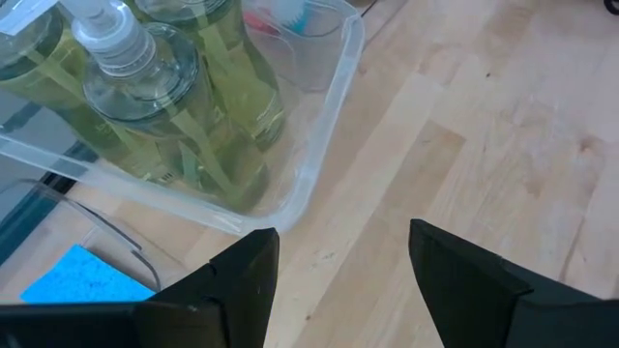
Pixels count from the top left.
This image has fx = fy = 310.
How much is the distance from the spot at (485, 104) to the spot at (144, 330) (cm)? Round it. 41 cm
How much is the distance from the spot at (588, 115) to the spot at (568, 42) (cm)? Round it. 10 cm
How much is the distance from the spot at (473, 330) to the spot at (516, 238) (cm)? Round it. 31 cm
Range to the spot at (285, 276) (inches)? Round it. 12 in
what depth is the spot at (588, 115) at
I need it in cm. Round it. 36 cm
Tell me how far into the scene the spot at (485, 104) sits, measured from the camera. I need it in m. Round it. 0.37 m
